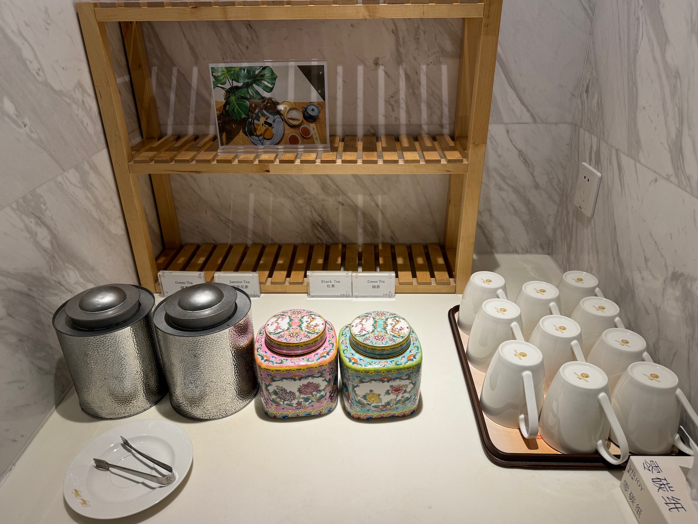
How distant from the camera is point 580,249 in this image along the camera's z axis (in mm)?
1321

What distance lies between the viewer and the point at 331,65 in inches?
51.4

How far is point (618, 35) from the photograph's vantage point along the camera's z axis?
1.11m

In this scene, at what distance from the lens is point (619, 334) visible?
36.6 inches

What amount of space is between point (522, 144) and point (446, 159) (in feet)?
1.05

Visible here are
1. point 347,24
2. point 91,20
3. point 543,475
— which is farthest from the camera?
point 347,24

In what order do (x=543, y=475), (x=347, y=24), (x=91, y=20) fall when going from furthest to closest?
1. (x=347, y=24)
2. (x=91, y=20)
3. (x=543, y=475)

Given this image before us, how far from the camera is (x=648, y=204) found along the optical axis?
3.31 feet

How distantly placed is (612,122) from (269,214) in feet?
2.93

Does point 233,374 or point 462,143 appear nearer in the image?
point 233,374

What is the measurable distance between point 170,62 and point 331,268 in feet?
2.18

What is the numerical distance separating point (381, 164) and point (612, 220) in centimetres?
53

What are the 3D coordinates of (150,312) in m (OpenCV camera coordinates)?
(-0.37, 0.09, 0.95)

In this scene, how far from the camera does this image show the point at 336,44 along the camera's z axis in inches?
50.4

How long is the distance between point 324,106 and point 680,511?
1.00 metres

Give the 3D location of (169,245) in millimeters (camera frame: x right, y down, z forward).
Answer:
(-523, -47, 1506)

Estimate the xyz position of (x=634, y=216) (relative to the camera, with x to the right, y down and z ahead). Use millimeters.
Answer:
(585, -93, 1062)

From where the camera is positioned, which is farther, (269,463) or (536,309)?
(536,309)

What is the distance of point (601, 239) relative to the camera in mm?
1204

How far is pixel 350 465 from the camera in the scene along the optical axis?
885 mm

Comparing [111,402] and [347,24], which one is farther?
[347,24]

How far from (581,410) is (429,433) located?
0.87 ft

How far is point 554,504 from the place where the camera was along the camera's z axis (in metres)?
0.81
